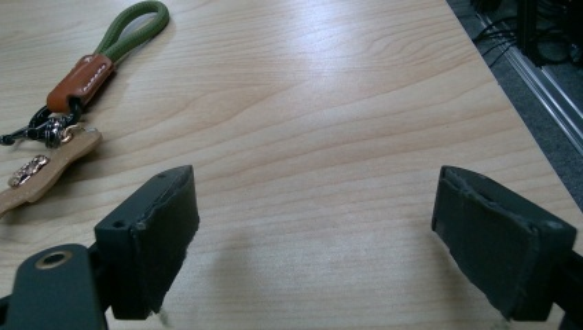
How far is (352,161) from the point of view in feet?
0.41

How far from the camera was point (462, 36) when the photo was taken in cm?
15.8

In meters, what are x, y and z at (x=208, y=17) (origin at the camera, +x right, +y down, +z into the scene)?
(-0.055, -0.101, 0.201)

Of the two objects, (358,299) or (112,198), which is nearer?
(358,299)

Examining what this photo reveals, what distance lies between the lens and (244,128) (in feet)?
0.47

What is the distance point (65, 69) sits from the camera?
0.19 meters

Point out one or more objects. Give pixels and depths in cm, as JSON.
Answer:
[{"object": "green-looped keychain", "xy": [74, 76], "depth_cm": 16.2}]

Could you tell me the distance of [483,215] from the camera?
0.231 ft

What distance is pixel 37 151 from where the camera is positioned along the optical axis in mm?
153

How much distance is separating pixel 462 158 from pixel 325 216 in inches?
2.39

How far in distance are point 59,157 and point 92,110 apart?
38 mm

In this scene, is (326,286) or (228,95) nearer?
(326,286)

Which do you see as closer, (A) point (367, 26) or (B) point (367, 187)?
(B) point (367, 187)

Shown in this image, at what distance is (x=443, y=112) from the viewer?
0.13 m

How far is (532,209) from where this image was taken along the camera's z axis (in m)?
0.07

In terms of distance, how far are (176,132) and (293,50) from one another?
0.08 metres

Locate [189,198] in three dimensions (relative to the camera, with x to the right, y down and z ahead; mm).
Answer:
(-30, 10, 88)
